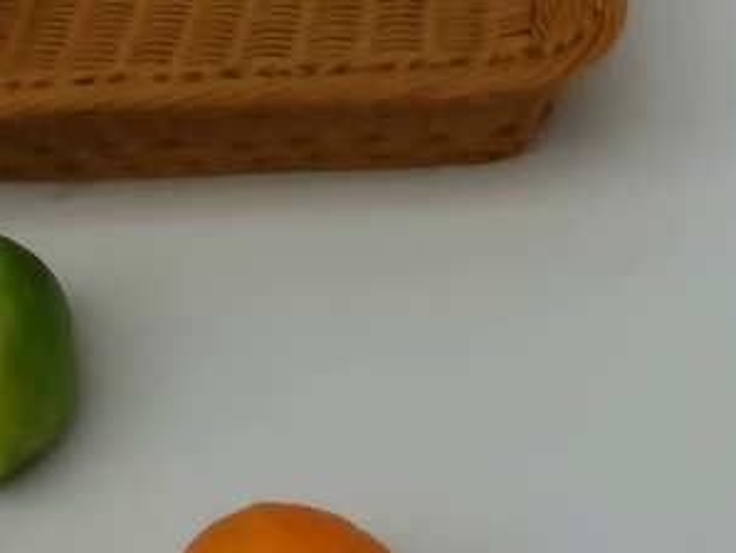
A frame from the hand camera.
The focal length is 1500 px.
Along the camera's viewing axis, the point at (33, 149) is 553 millimetres out.
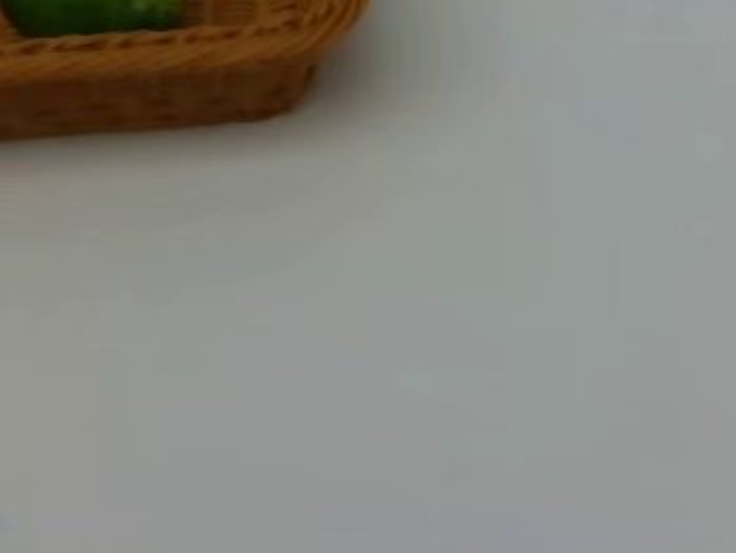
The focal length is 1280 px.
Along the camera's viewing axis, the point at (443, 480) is 443 millimetres out.
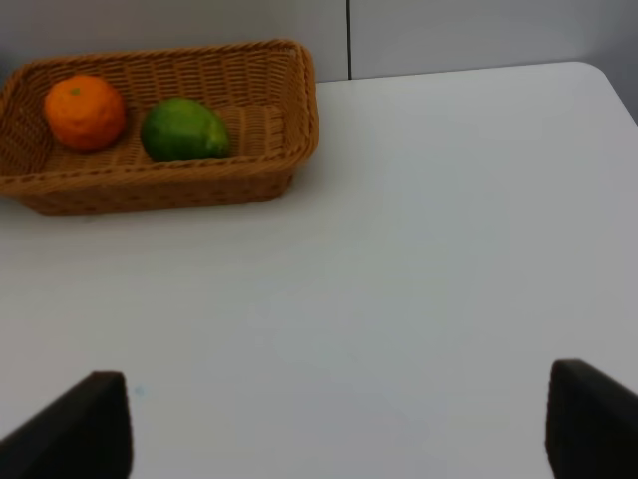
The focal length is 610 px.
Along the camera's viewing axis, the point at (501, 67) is 709 millimetres out.
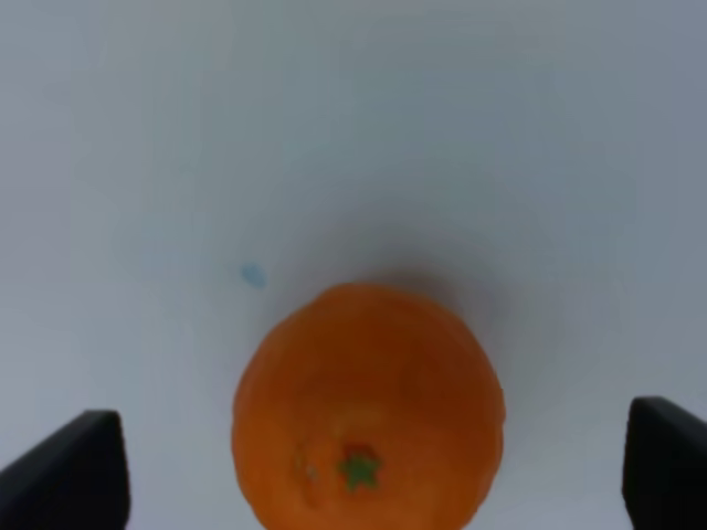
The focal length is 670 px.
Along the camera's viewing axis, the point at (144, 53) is 209 millimetres out.
